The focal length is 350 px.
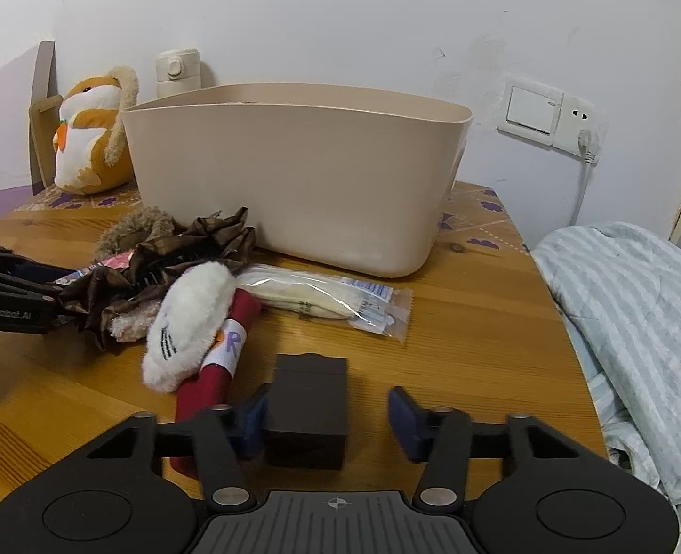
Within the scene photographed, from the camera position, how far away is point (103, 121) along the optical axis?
34.0 cm

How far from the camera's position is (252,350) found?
195 millimetres

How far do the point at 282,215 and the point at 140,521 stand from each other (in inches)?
8.62

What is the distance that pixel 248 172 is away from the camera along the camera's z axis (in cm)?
22.8

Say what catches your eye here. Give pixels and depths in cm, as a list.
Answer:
- wooden table (471, 340): 21.2 cm
- black cube (308, 413): 11.1 cm

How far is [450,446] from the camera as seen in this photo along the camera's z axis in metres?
0.072

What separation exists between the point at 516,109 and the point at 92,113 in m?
0.560

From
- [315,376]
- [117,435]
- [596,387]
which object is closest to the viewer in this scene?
[117,435]

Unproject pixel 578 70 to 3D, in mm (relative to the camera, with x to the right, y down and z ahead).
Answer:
(336, -306, 352)

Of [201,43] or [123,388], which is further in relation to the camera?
[201,43]

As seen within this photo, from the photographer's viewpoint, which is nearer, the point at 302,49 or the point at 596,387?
the point at 596,387

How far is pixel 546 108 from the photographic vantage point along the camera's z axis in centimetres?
39.4

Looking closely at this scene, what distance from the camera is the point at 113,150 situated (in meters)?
0.346

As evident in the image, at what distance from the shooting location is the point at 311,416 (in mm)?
110

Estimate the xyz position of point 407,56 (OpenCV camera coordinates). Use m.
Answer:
(0.089, -0.300, 0.402)

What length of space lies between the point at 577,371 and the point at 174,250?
273mm

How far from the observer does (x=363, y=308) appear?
8.40 inches

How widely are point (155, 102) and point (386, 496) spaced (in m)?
0.388
